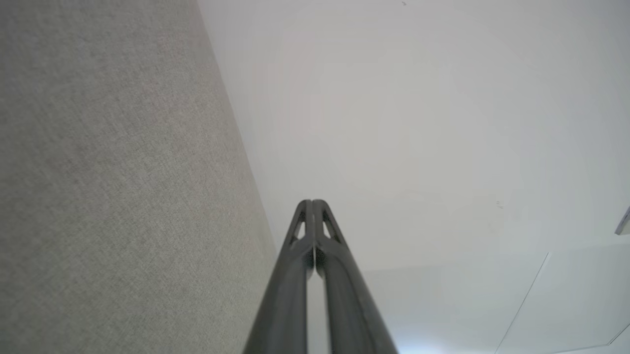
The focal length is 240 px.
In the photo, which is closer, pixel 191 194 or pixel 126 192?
pixel 126 192

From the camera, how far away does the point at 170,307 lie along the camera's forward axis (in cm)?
19.8

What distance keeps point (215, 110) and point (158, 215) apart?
171mm

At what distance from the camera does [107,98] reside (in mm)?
166

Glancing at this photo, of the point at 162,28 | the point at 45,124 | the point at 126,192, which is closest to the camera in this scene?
the point at 45,124

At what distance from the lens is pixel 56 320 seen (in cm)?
12.3

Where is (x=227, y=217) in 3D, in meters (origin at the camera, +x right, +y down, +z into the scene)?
(-0.109, 0.062, 0.308)

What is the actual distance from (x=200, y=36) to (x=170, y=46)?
0.085m

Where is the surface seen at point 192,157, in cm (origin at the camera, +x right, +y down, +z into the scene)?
(-12.6, -1.2, 25.3)

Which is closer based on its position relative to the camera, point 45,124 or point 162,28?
point 45,124

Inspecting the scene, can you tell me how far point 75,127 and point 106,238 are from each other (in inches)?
2.84

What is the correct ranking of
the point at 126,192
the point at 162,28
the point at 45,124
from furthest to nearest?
the point at 162,28 > the point at 126,192 > the point at 45,124

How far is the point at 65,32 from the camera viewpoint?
0.142 m

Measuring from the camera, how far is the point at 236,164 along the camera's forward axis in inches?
14.16

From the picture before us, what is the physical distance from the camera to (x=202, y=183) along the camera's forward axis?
26.2 cm

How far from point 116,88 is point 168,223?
0.113m

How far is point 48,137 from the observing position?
12.8 cm

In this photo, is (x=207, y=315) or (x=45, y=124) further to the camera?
(x=207, y=315)

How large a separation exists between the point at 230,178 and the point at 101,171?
0.592 ft

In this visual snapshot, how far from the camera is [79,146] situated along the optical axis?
0.474 ft

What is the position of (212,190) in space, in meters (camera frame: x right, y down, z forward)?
(-0.116, 0.025, 0.280)

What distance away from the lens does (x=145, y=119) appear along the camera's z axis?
198 mm

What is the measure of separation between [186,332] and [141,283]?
7.3 centimetres
